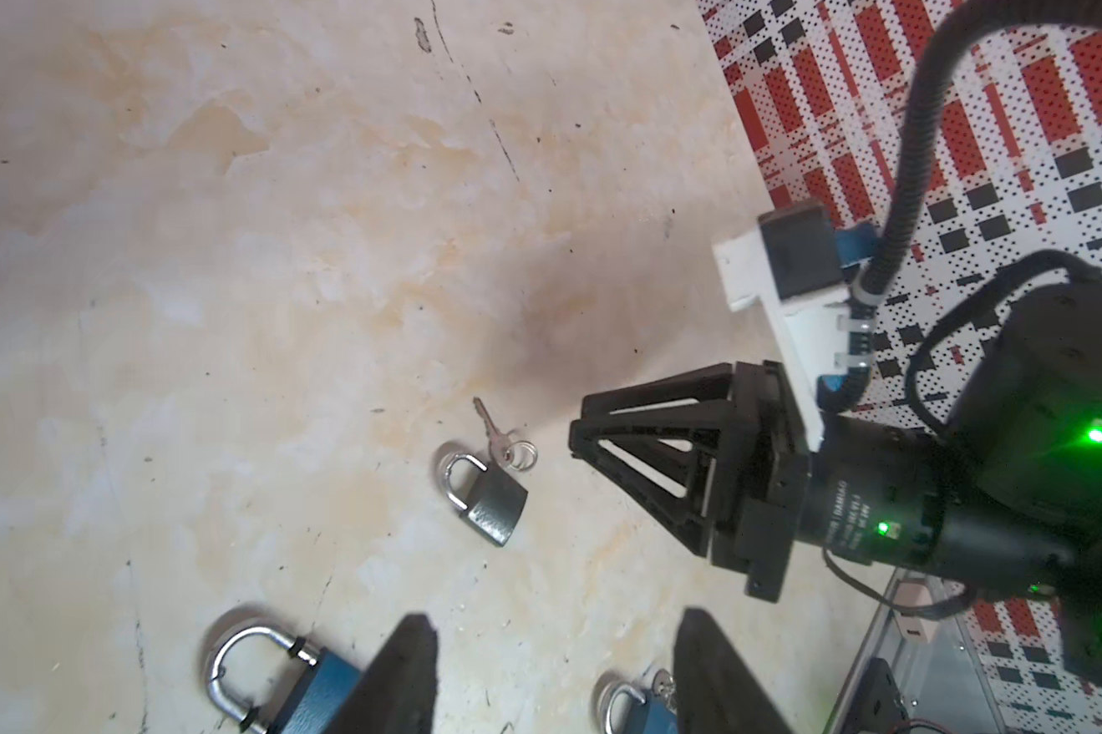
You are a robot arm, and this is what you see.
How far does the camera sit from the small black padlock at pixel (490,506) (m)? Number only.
0.294
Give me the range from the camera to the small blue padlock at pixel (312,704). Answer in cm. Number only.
22.1
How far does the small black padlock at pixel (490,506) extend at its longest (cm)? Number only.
4.8
